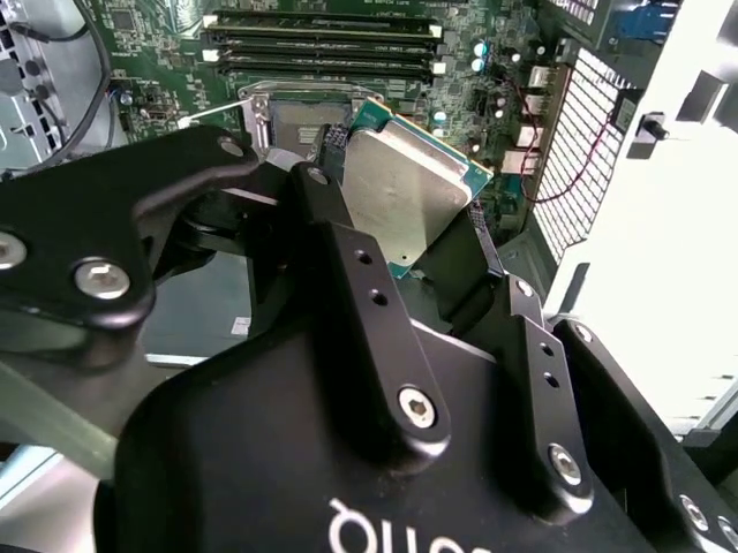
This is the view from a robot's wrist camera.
Q: please estimate depth for point 614,512
Use cm.
A: 7.7 cm
Q: I need to know: is point 709,39 over 30 cm from the camera?
A: no
Q: Camera-wise, point 273,82 or point 577,470, which is closer?
A: point 577,470
Q: i need the depth for point 230,370
Use cm.
A: 6.6 cm
